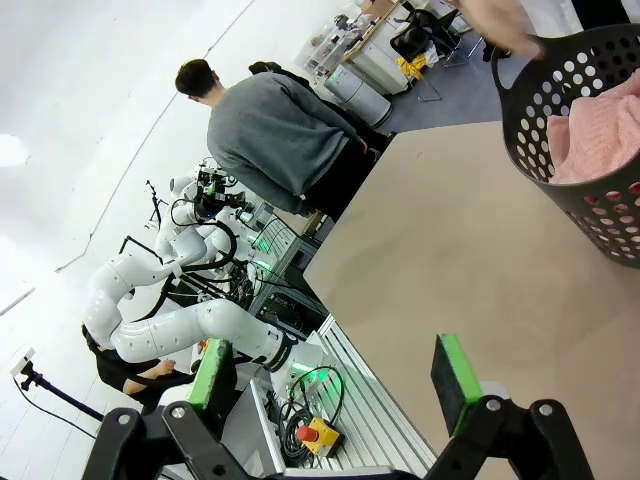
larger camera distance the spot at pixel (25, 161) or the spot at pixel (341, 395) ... the spot at pixel (25, 161)
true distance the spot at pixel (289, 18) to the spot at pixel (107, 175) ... 273.9 centimeters
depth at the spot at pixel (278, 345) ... 101.7 centimeters
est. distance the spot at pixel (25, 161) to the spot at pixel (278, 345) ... 408.6 centimeters
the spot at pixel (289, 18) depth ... 356.9 centimeters
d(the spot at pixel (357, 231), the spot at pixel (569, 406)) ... 78.9 centimeters
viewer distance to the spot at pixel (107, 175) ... 350.7 centimeters
